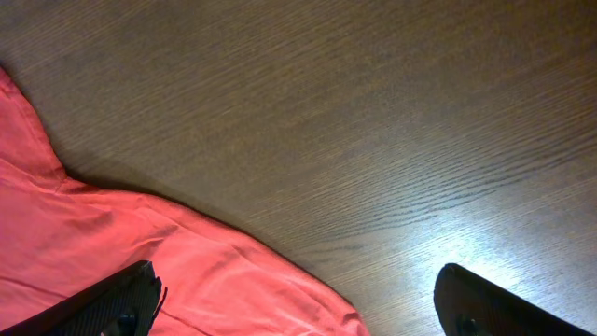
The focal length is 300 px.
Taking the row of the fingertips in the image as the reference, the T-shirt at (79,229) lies above it.
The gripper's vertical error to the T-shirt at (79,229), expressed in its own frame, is 10.9 centimetres down.
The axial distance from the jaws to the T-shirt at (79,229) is 17.2 centimetres.
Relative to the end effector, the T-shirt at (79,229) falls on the left.
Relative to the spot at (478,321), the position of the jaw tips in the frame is higher.
